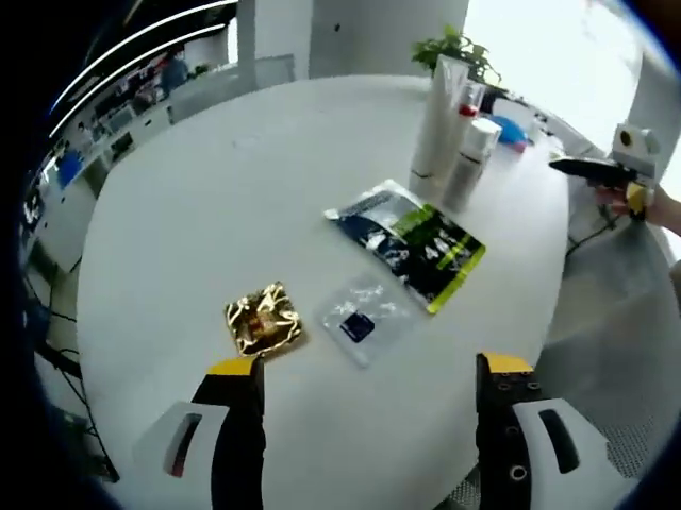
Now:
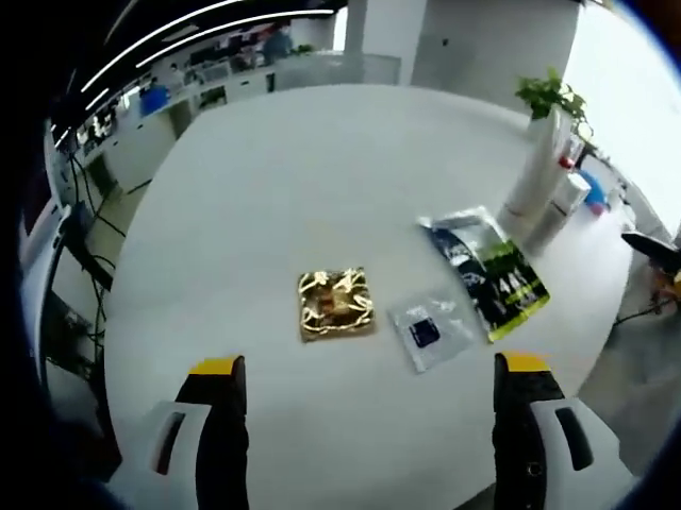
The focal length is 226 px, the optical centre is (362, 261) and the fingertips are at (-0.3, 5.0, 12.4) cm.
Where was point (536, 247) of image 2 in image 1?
[457, 202]
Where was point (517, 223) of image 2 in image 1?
[429, 185]
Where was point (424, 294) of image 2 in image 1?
[347, 288]
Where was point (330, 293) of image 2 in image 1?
[256, 316]
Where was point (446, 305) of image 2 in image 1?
[373, 291]
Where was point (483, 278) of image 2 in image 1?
[406, 252]
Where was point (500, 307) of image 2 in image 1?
[433, 275]
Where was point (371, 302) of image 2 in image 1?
[296, 312]
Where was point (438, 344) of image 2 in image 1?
[375, 334]
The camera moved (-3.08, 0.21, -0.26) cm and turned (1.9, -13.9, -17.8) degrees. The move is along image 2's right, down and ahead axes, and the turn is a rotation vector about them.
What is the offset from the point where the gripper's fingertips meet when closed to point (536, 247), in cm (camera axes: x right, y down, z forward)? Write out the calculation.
In image 1: (457, 202)
Lens distortion: too large to triangulate
Estimated depth ~ 23.0 cm
Right of the camera ~ 22.8 cm
Down from the camera ~ -1.9 cm
From the fingertips = (right, down, depth) - fingertips = (22.8, -1.9, 23.0) - (-0.3, 5.0, 12.4) = (23.1, -6.9, 10.6) cm
Would closing now pinch that exact spot? no
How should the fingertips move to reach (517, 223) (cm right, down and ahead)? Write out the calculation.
In image 1: (429, 185)
Lens distortion: too large to triangulate
Estimated depth ~ 24.6 cm
Right of the camera ~ 20.6 cm
Down from the camera ~ -5.0 cm
From the fingertips = (right, down, depth) - fingertips = (20.6, -5.0, 24.6) - (-0.3, 5.0, 12.4) = (20.9, -10.0, 12.2) cm
Would closing now pinch that exact spot? no
